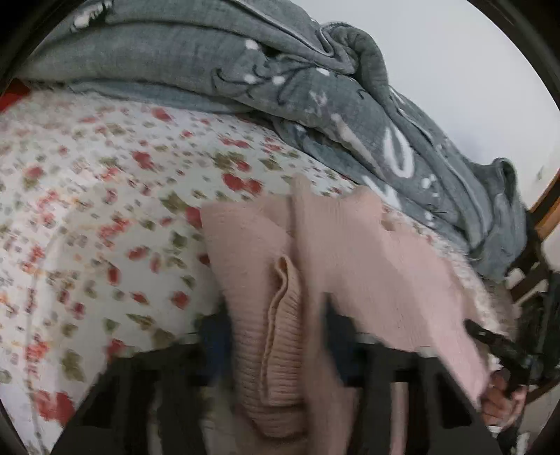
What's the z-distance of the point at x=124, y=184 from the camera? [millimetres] around 127 millimetres
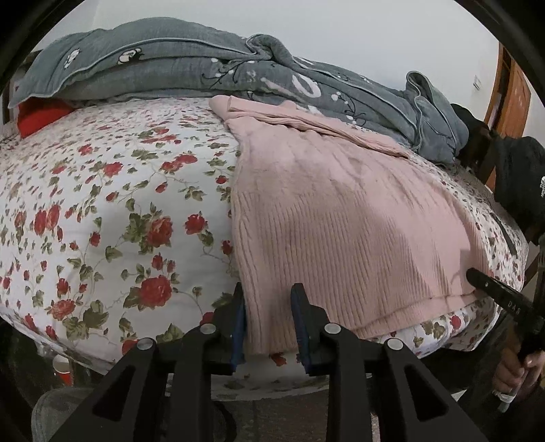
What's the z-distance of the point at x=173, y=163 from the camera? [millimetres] around 155 millimetres
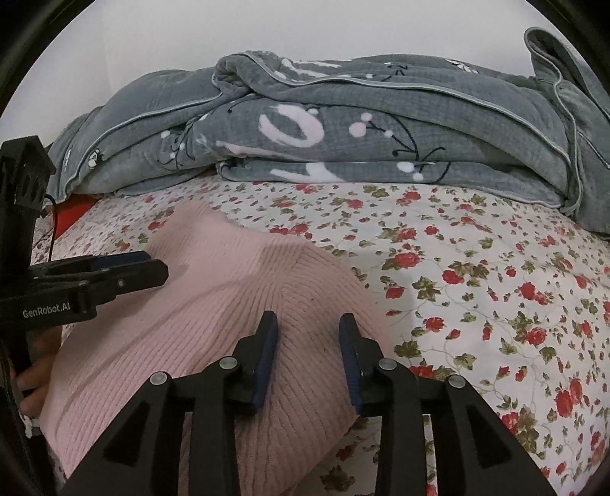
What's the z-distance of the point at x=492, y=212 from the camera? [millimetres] around 219 millimetres
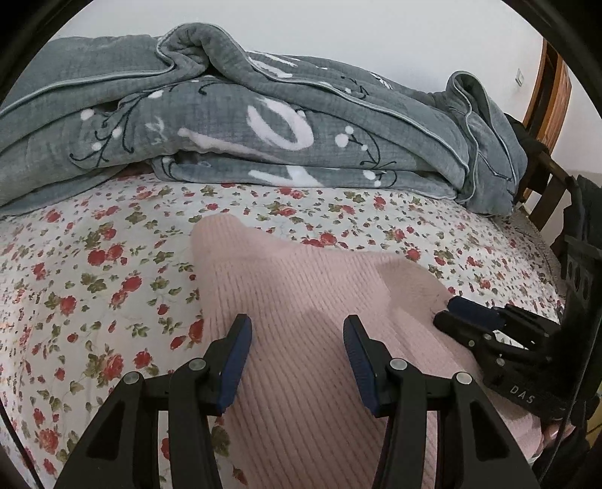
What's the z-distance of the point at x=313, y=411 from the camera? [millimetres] around 90 millimetres
